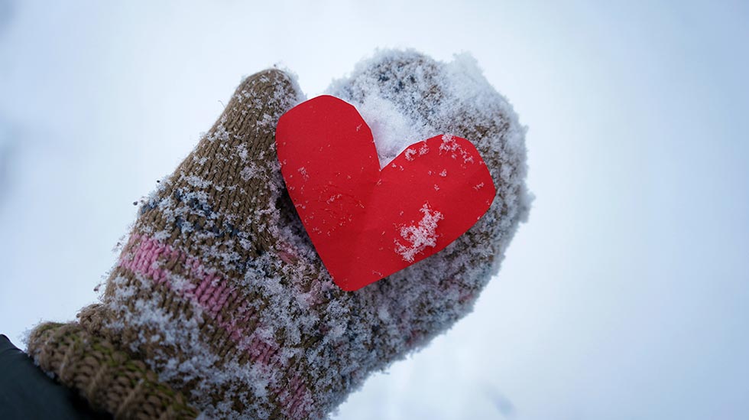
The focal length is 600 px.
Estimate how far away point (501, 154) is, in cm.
34.1
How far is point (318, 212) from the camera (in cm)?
30.0
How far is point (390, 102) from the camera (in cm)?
33.5
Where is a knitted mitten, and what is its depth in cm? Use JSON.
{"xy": [265, 275], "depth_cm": 28.3}
